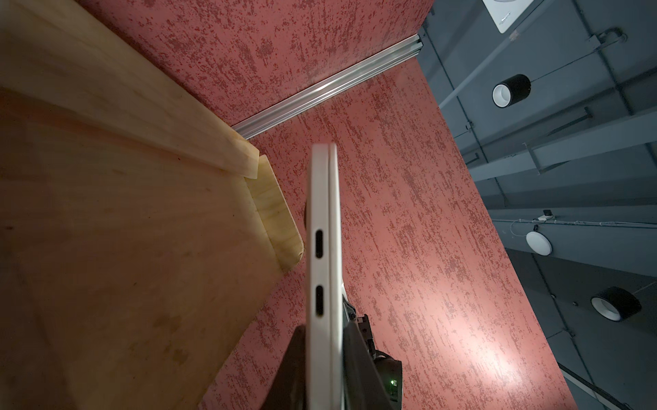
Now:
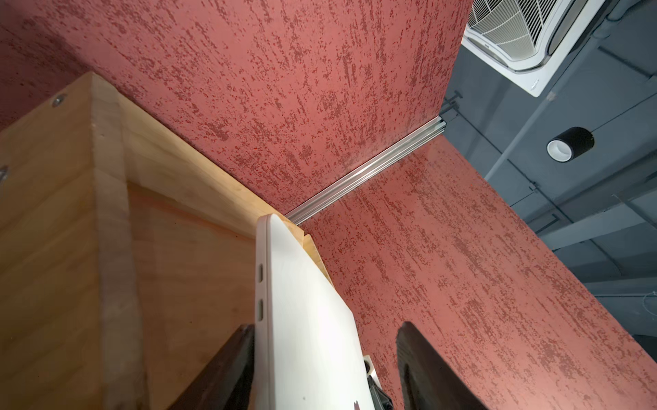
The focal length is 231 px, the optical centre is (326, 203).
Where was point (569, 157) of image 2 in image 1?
[506, 103]
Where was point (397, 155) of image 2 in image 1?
[366, 74]
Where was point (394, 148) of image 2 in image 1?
[364, 64]
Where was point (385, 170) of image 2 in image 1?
[351, 89]
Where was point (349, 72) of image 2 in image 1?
out of view
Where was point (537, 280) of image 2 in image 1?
[459, 212]
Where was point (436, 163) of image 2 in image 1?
[403, 90]
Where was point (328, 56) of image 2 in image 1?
out of view
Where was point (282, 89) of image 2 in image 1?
out of view
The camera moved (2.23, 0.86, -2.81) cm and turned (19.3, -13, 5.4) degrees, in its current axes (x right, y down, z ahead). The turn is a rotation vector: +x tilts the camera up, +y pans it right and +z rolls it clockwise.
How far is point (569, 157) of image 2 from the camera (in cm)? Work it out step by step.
Match in image 1: (506, 103)
Lens distortion: small
Without the rotation = (506, 103) rotated by (-19.3, 13, -5.4) degrees = (573, 154)
Parallax in x = 573 - 569 = 4 px, too small to triangulate
Depth ~ 150.5 cm
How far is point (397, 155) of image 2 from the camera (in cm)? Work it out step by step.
Match in image 1: (366, 74)
Lens distortion: small, but non-square pixels can throw off triangulation
Depth ~ 66.4 cm
